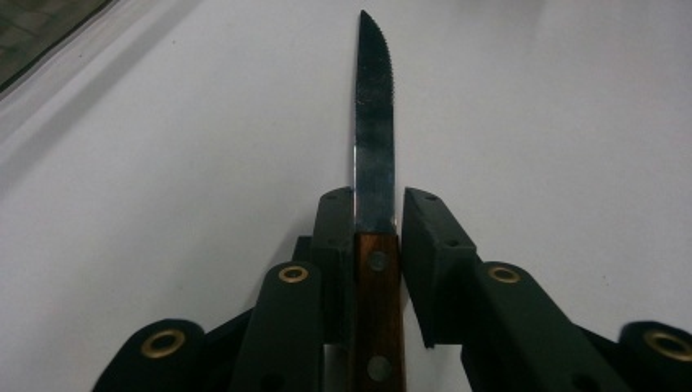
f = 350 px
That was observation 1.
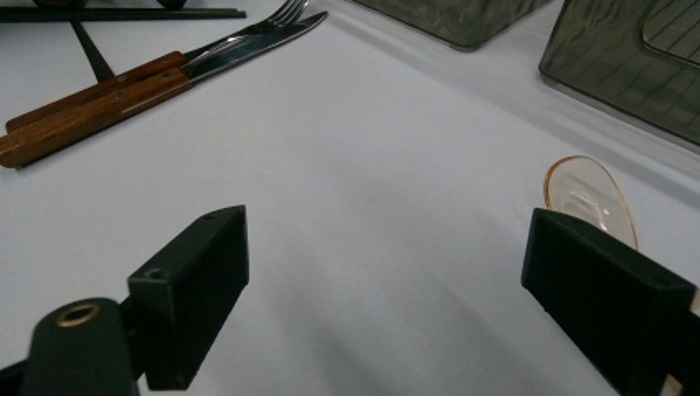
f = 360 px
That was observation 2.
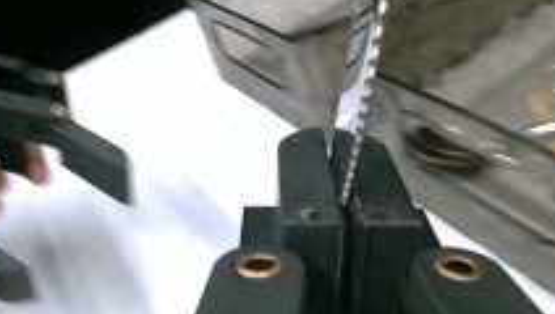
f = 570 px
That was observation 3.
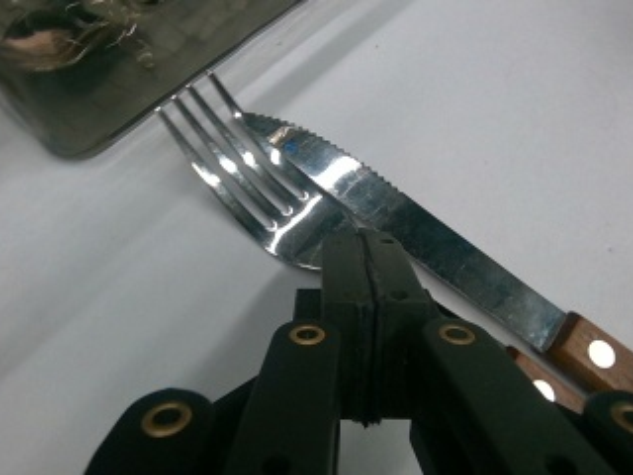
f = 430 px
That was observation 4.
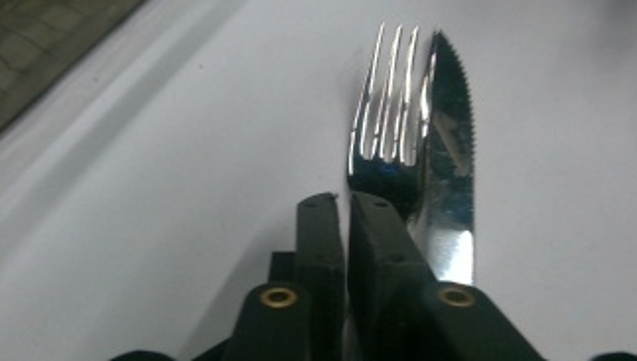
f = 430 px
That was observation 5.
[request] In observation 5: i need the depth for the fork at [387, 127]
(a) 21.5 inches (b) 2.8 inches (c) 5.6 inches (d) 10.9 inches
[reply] c
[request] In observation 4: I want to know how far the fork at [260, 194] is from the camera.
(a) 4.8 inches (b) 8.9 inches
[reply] a
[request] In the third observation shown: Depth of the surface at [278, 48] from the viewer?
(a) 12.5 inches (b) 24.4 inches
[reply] a
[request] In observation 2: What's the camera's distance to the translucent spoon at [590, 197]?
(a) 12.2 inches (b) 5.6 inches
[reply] b
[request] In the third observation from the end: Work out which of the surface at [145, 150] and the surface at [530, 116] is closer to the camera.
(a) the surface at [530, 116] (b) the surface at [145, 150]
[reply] a
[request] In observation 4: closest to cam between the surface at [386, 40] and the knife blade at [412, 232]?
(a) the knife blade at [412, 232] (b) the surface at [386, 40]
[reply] a
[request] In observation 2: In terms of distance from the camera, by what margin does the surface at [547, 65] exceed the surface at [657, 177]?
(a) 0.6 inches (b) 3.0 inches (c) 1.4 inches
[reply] c
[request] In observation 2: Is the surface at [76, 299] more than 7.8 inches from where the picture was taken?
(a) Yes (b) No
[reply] b
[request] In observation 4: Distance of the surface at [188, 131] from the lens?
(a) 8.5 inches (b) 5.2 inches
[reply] b
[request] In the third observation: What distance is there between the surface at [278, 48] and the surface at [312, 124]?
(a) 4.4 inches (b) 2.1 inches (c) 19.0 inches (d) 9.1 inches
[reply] b
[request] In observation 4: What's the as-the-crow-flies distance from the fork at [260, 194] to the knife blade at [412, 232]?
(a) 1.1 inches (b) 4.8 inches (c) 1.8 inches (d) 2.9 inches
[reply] c
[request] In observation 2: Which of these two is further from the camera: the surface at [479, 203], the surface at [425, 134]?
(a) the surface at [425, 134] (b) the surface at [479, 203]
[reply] a
